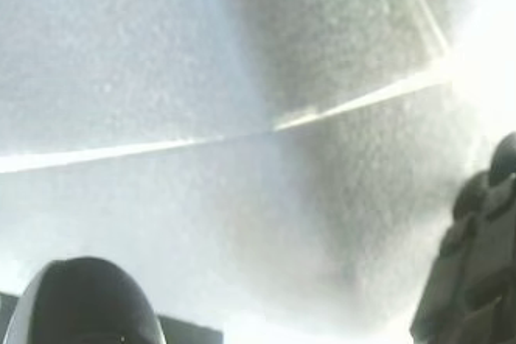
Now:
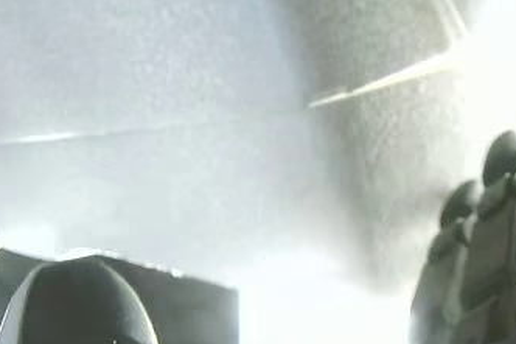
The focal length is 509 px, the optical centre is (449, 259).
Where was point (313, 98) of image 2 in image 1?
[280, 120]
